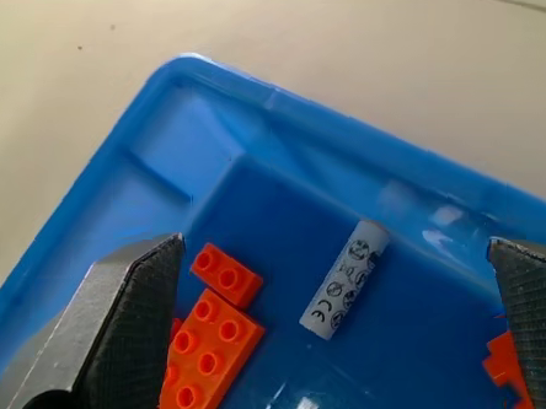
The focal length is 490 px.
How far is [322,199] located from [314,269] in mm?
30

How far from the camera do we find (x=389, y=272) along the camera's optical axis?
7.11 inches

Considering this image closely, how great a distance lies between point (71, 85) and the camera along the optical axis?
12.92 inches

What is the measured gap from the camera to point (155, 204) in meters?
0.220

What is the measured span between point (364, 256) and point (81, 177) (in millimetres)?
115

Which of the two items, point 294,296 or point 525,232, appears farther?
point 294,296

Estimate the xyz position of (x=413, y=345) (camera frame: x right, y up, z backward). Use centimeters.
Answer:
(4.9, -4.9, -16.8)

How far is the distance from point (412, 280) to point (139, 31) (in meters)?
0.241

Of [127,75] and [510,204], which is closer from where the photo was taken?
[510,204]

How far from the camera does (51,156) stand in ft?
1.014

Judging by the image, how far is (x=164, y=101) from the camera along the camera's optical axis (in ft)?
0.666

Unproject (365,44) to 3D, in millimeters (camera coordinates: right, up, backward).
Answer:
(43, 73, -225)

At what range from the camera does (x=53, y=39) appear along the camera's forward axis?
14.17 inches

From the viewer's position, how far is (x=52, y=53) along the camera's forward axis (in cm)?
35.4

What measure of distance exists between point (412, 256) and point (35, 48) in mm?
332

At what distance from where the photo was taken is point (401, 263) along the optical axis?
0.180 m

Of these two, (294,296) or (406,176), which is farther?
(294,296)

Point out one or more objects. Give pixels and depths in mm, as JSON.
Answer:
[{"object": "battery", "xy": [344, 276], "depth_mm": 183}]
